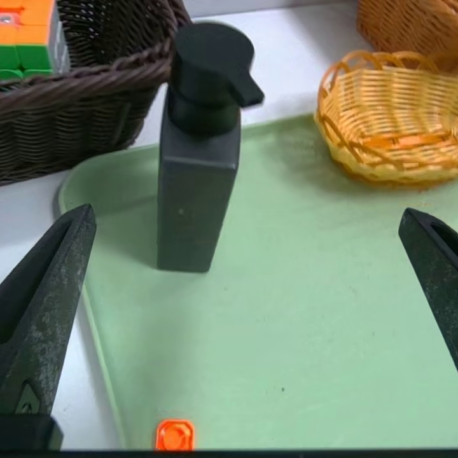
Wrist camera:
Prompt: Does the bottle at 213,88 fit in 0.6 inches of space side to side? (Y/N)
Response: N

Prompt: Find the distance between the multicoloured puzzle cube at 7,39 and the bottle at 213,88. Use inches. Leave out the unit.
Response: 6.6

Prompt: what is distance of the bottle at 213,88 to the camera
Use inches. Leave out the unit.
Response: 6.0

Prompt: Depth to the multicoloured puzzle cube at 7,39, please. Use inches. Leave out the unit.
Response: 9.7

